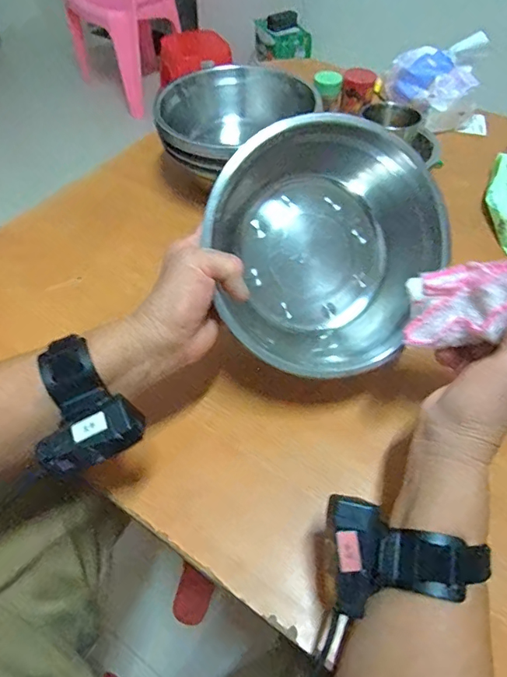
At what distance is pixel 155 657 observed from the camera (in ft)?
2.949

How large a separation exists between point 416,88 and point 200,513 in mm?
729

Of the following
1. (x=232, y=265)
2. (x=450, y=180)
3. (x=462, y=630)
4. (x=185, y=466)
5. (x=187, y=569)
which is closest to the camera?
(x=462, y=630)

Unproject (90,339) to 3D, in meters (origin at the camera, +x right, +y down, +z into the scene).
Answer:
(-0.118, 0.001, 0.334)

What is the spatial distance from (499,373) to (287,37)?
2048 mm

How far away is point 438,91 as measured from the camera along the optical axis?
70.5 cm

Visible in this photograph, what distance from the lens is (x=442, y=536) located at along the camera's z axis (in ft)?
0.944

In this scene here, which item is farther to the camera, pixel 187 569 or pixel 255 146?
pixel 187 569

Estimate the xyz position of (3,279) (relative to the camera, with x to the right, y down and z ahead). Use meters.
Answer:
(-0.291, -0.068, 0.534)

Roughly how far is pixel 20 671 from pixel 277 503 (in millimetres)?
279

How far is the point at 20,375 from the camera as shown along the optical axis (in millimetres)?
323

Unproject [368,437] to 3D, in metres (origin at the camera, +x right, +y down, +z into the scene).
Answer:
(0.107, 0.092, 0.426)

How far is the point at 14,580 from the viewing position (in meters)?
0.433

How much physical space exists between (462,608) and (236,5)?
246.4cm

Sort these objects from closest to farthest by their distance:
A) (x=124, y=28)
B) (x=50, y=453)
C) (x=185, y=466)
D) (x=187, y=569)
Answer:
(x=50, y=453), (x=185, y=466), (x=187, y=569), (x=124, y=28)

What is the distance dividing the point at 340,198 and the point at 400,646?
0.358m

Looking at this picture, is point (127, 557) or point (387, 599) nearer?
point (387, 599)

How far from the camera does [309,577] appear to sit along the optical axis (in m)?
0.359

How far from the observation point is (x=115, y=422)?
306 mm

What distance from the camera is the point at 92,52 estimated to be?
2.108 m

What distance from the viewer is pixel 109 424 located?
1.006 feet

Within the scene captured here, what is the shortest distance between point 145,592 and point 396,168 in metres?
0.954

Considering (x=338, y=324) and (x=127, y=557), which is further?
(x=127, y=557)
